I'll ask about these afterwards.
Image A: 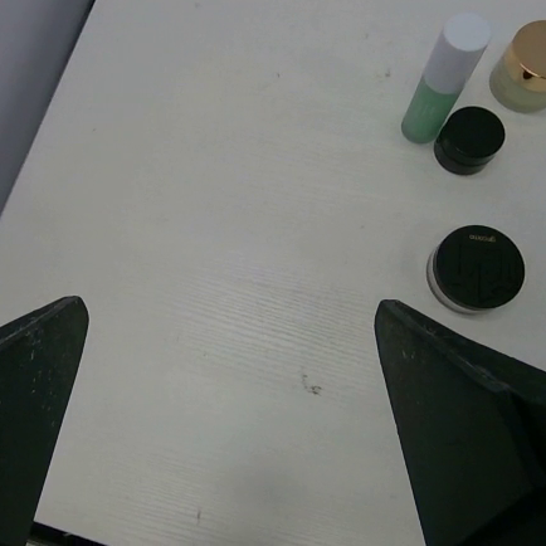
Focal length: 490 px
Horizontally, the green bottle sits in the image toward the right.
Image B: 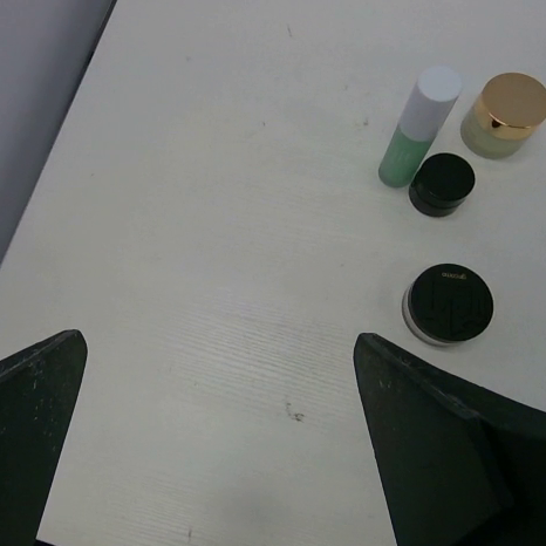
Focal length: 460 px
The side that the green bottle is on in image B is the right.
